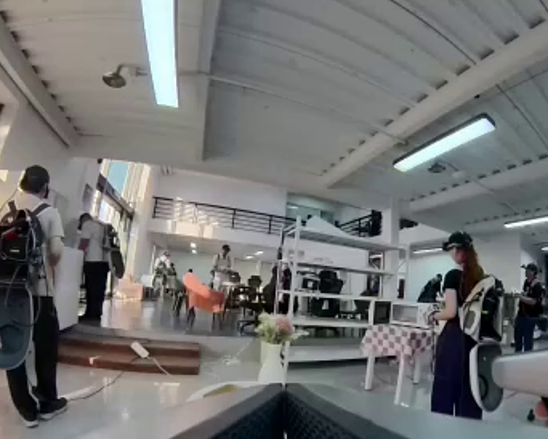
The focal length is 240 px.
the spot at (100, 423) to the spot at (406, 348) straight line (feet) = 8.0
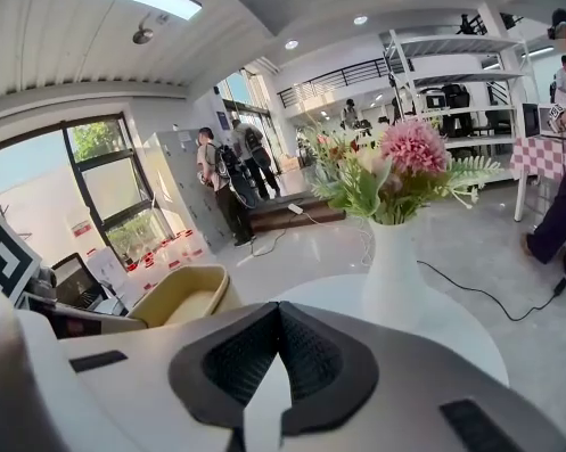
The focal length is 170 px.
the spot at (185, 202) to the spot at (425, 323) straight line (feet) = 7.9
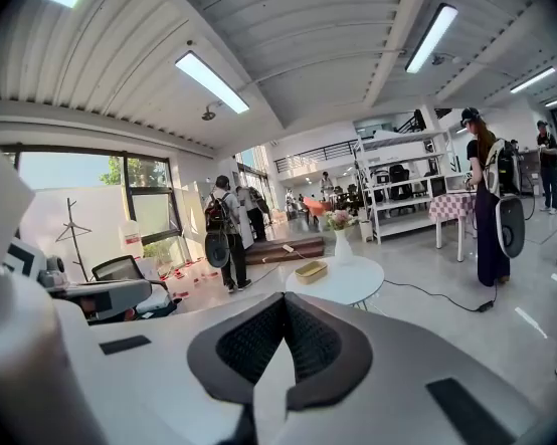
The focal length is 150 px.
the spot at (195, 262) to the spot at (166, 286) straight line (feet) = 4.3
